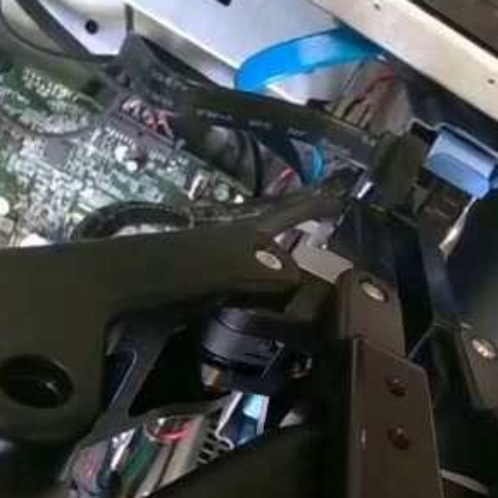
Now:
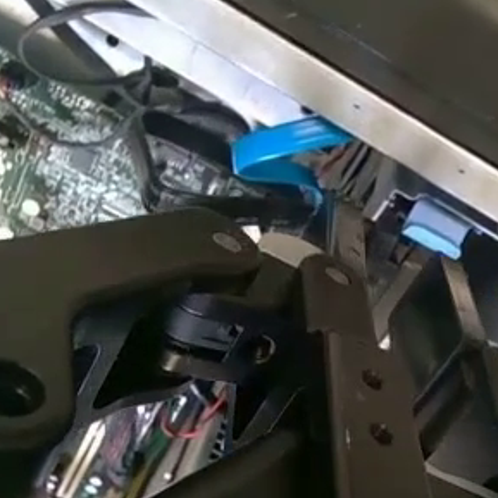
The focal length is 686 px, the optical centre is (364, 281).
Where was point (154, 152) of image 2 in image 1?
[134, 143]
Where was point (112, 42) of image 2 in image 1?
[92, 28]
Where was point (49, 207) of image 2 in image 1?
[19, 207]
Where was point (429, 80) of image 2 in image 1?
out of view
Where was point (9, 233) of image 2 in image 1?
out of view
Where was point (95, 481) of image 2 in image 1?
out of view
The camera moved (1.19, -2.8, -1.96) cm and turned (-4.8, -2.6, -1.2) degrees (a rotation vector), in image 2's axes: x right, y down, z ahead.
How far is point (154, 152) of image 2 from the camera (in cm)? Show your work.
Match in image 1: (134, 143)
Lens distortion: small
Corrected for the turn = (134, 143) rotated by (4.8, 2.6, 1.2) degrees = (167, 80)
Parallax in y = 80 - 152 = -72 px
Pixels from centre = 80 - 281 = -201 px
Depth = (focal length * move down - pixels from centre * move ahead) / parallax = (686 * (-2.8) - (-201) * (-1.96)) / (-72) = (-1920.8 - 393.96) / (-72) = -2314.76 / (-72) = 32.1 cm
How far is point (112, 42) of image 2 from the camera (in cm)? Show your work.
Match in image 1: (92, 28)
Lens distortion: small
Corrected for the turn = (92, 28) rotated by (4.8, 2.6, 1.2) degrees = (125, -40)
Parallax in y = -40 - 42 = -82 px
Pixels from centre = -40 - 281 = -321 px
Depth = (focal length * move down - pixels from centre * move ahead) / parallax = (686 * (-2.8) - (-321) * (-1.96)) / (-82) = (-1920.8 - 629.16) / (-82) = -2549.96 / (-82) = 31.1 cm
